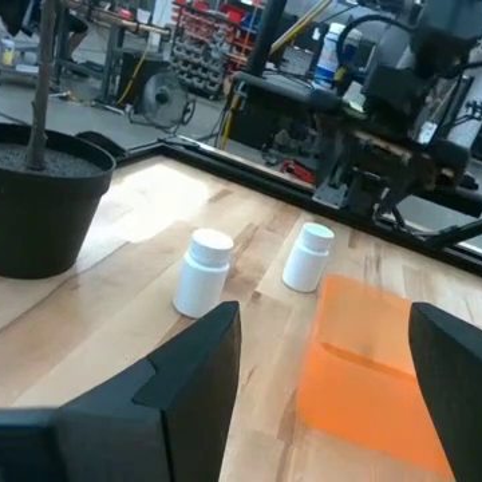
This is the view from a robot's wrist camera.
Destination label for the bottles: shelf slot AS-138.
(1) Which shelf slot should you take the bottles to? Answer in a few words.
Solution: Shelf slot AS-138
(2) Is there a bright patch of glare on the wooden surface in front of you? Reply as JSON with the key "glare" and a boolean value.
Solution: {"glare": true}
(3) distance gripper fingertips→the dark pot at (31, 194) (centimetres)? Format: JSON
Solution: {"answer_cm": 29.3}
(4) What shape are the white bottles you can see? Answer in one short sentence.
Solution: They are roughly cylindrical with round caps.
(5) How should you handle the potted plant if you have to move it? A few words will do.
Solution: Keep it upright, avoid spilling soil
